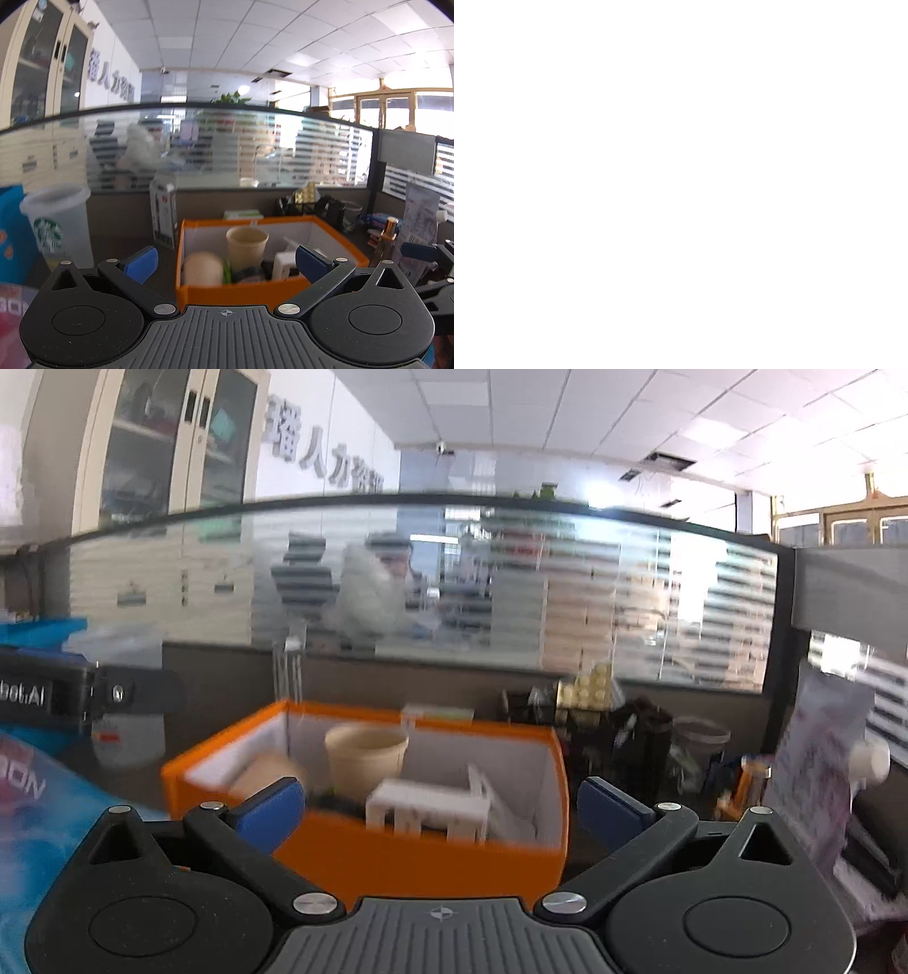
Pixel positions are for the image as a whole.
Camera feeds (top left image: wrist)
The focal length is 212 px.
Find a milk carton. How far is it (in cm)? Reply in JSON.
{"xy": [164, 211], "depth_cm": 46.6}
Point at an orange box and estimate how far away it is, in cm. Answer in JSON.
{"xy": [241, 292], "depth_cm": 22.7}
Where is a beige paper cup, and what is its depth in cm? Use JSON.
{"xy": [247, 246], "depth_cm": 33.8}
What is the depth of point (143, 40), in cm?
250.7
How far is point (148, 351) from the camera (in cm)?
4.0
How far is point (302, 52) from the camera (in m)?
2.93
